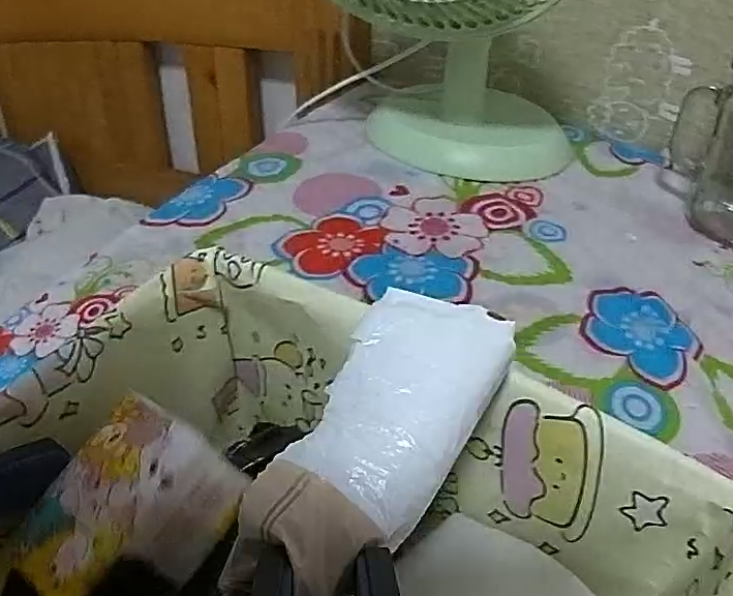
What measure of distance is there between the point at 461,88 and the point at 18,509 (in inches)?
18.00

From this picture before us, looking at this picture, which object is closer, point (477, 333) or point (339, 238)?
point (477, 333)

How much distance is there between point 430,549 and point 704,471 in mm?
78

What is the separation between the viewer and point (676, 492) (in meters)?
0.149

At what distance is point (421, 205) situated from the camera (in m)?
0.443

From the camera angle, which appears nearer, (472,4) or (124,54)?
(472,4)

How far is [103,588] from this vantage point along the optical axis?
0.405 ft

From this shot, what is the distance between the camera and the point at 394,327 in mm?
151

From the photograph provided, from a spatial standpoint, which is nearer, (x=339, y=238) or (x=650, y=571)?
(x=650, y=571)

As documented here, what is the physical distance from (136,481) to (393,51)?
1.973 ft

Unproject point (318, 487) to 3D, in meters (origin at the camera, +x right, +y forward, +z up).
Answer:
(-0.009, 0.121, -0.037)

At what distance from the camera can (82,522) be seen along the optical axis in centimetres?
13.2

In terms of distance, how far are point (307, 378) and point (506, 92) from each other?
1.628 feet

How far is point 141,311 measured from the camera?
19.2 centimetres

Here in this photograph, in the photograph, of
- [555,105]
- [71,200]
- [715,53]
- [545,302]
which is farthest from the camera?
[71,200]

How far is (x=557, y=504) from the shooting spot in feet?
0.569

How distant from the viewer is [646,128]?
1.843 feet

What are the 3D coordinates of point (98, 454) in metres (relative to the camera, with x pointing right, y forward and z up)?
(-0.066, 0.143, -0.037)

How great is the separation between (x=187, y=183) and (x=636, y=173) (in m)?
0.594

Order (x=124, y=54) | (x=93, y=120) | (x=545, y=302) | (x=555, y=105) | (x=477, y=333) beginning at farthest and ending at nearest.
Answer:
(x=93, y=120) → (x=124, y=54) → (x=555, y=105) → (x=545, y=302) → (x=477, y=333)

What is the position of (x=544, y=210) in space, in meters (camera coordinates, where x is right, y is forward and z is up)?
(0.129, 0.450, 0.066)

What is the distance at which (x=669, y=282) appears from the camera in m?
0.390

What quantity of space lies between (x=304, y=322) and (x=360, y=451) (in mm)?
76
